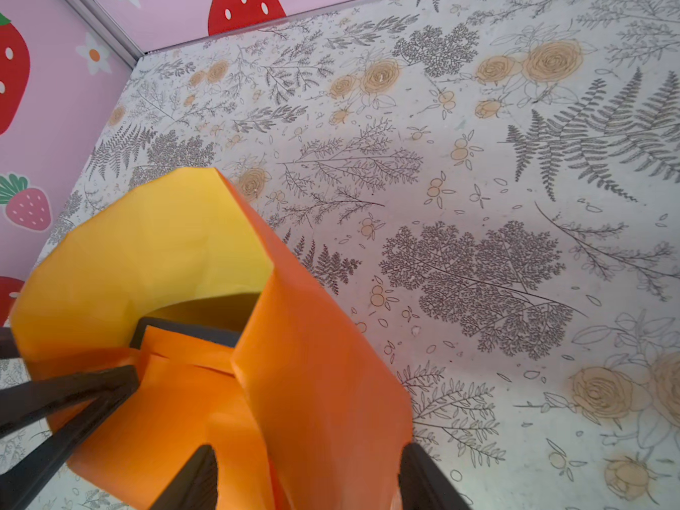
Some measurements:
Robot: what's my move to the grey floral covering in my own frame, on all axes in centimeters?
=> right: 15.8 / up: 4.7 / forward: 21.4
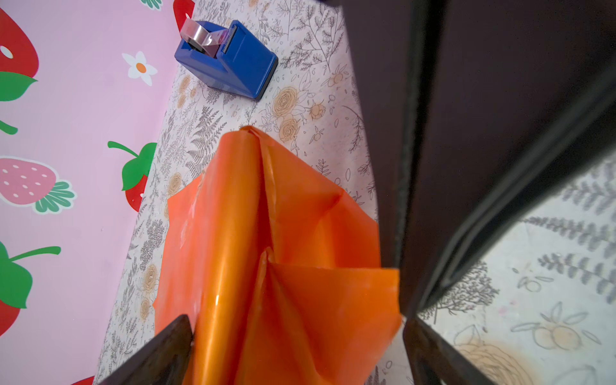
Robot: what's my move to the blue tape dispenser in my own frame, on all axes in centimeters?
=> left: 8.5 / up: 11.3 / forward: 22.4
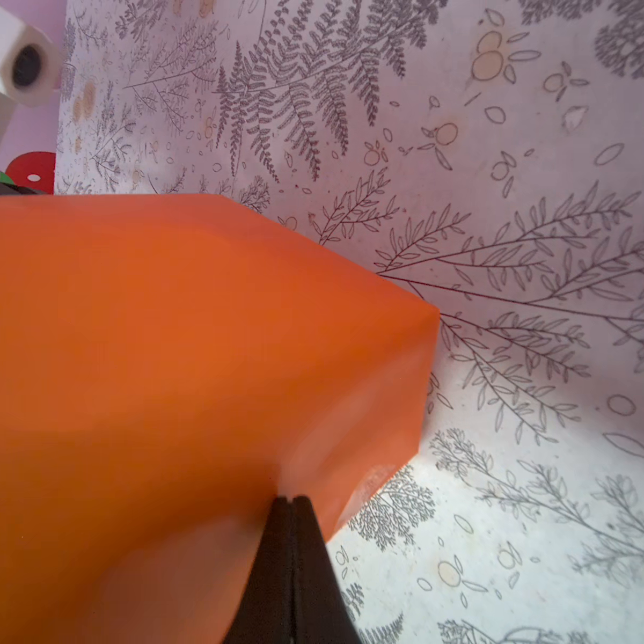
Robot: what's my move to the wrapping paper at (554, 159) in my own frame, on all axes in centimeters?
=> right: 8.9 / up: 7.7 / forward: 7.1
